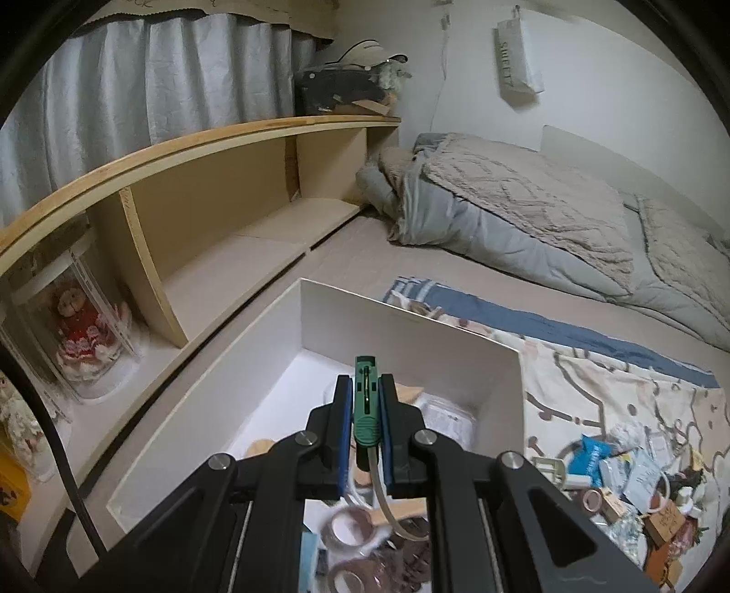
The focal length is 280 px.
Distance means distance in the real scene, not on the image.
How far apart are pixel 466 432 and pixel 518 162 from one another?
2.515 feet

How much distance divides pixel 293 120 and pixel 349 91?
48.9 cm

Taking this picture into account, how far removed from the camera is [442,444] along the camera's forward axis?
0.246ft

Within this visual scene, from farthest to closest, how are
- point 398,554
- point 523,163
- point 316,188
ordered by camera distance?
point 316,188 → point 523,163 → point 398,554

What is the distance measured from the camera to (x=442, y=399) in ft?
1.096

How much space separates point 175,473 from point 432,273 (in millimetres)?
577

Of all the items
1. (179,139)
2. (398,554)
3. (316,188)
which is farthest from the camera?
(316,188)

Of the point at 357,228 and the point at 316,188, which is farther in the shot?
the point at 316,188

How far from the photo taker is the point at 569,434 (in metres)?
0.291

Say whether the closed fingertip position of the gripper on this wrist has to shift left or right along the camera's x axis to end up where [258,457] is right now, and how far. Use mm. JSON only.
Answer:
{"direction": "left", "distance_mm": 32}

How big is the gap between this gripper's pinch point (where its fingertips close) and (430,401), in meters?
0.225

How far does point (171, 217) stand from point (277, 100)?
549 mm

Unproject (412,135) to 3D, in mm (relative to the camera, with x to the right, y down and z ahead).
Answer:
(200, -704, 940)

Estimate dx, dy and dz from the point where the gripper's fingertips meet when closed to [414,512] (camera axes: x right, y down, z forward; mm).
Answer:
(46, 138, 67)

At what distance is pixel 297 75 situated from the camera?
0.707 meters

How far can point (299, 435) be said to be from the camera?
3.16 inches

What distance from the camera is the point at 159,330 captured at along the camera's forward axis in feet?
1.200

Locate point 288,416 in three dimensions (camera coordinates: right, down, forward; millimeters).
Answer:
(-85, 119, 303)

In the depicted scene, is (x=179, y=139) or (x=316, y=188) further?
(x=316, y=188)

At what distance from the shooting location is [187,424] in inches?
7.20

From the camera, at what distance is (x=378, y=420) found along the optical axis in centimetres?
9.8

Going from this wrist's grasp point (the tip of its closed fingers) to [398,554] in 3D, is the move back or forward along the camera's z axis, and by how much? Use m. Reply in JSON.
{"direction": "forward", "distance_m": 0.031}

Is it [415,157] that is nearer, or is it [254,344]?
[254,344]

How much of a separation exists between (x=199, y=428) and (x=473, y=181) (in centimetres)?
72.4

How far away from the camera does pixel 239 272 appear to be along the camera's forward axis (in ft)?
1.721

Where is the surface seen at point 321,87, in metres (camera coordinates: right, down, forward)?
(-0.139, -0.777, 0.730)

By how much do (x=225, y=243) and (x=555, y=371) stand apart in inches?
29.93
